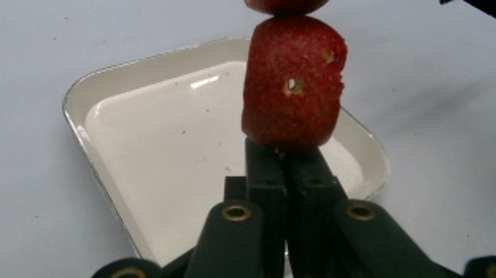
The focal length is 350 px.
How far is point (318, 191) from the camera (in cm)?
7.4
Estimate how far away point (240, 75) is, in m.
0.254
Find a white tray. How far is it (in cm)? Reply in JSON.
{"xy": [151, 108], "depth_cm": 21.7}
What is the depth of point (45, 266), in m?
0.149
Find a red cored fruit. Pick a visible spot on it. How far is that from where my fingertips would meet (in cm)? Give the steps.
Where the fingertips would meet: pixel (269, 161), depth ≈ 11.4 cm
Red cored fruit: pixel (298, 46), depth ≈ 7.4 cm
Forward = object depth − fingertip depth = 7.4 − 11.4 = -4.0 cm
Right of the fingertips ≈ 0.3 cm
Down from the fingertips ≈ -2.7 cm
Total distance = √(forward² + right² + down²) = √((-4.0)² + 0.3² + (-2.7)²) = 4.8 cm
